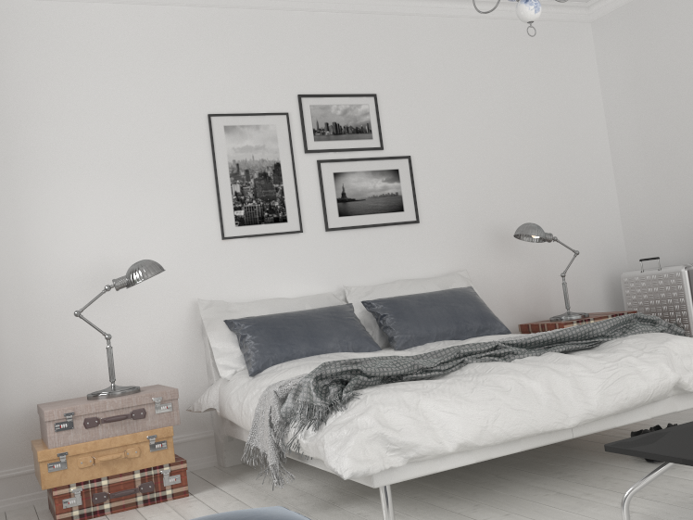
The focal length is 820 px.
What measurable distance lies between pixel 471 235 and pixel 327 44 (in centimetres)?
171

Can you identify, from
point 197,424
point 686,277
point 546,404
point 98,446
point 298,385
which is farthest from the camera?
point 686,277

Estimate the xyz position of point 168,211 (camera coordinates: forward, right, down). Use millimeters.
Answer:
(5113, -1098, -299)

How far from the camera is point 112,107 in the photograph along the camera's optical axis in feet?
16.5

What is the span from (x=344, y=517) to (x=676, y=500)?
1.33m

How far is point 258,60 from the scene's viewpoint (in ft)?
17.8

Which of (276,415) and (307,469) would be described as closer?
(276,415)

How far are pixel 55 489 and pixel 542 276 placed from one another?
373 cm

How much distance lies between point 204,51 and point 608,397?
3.36 metres

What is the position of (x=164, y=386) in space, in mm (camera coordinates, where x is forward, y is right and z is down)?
(4547, -986, 687)

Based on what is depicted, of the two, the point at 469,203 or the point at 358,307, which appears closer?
the point at 358,307

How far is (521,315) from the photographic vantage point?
6099 millimetres

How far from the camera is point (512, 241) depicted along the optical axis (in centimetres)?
613

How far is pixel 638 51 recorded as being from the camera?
6200 millimetres

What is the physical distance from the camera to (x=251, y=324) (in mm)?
4752

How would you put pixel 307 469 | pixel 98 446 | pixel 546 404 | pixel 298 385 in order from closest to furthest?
1. pixel 546 404
2. pixel 298 385
3. pixel 98 446
4. pixel 307 469

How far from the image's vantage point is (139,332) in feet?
16.4

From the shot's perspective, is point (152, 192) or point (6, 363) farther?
point (152, 192)

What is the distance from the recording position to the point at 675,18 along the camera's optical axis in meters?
5.84

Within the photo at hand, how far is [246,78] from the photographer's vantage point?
540 cm

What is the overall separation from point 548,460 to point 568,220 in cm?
280

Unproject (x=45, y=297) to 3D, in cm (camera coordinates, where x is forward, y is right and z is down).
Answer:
(479, -172, 21)

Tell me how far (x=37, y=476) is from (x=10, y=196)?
1.57m
